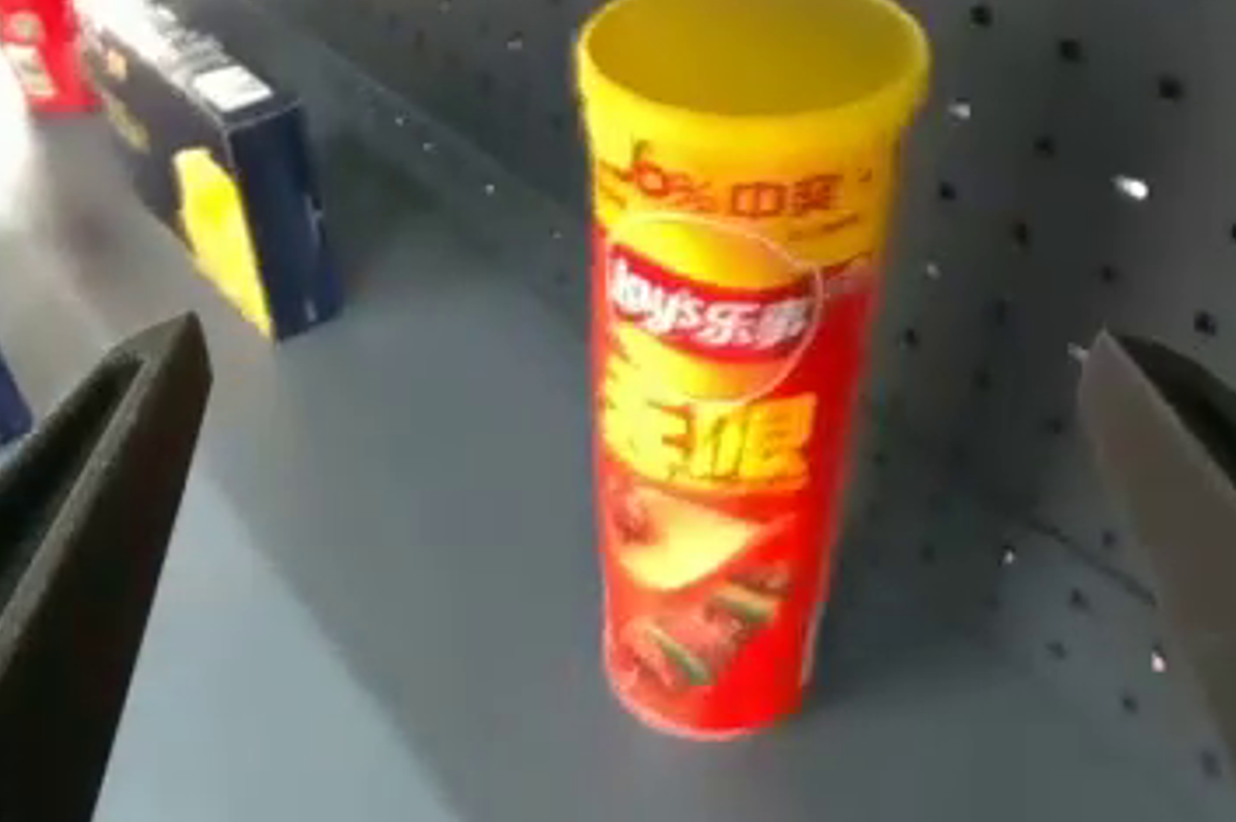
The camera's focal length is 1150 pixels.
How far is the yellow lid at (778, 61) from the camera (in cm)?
22.3
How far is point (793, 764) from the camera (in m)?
0.34
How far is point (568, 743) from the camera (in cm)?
35.0
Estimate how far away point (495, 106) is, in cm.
49.4
